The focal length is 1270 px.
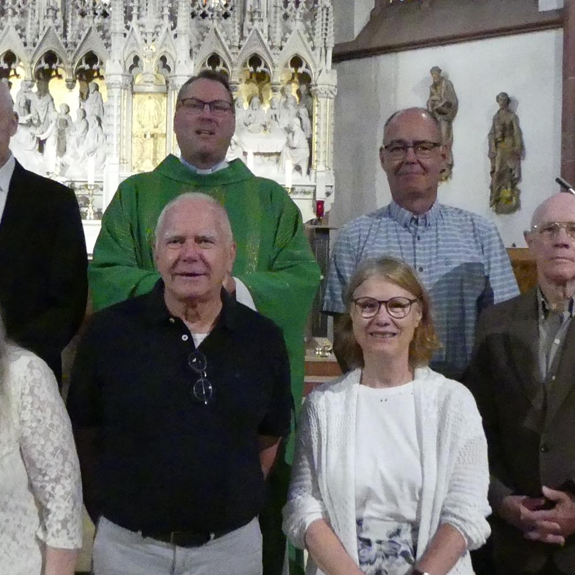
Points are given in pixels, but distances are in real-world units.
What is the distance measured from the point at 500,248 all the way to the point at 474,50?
383 inches

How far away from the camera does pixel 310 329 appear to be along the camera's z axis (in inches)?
428

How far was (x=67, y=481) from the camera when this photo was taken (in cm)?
240

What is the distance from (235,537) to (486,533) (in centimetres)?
49

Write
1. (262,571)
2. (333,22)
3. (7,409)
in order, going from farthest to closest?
1. (333,22)
2. (262,571)
3. (7,409)

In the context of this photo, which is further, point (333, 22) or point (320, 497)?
point (333, 22)

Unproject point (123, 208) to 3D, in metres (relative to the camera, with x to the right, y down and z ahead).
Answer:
(-0.41, -0.20, 3.17)

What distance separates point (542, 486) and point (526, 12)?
1008cm

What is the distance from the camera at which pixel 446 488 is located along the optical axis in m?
2.52

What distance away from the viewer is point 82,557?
4.05 meters

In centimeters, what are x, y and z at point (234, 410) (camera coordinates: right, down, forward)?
(-10, 24, 248)

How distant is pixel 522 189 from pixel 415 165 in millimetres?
9339

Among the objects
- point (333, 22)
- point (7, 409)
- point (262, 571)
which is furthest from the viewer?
point (333, 22)

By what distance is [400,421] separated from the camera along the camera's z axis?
2.54 m

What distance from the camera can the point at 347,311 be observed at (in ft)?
8.66

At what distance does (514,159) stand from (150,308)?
10028 millimetres

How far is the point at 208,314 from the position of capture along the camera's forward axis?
2521 millimetres

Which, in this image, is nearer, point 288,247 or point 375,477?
point 375,477

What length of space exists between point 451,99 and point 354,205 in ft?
5.20

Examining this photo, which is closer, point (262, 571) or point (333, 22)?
point (262, 571)

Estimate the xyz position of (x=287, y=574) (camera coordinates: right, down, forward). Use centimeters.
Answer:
(0, 70, 313)

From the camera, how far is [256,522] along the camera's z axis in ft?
8.41

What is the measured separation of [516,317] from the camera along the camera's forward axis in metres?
2.92
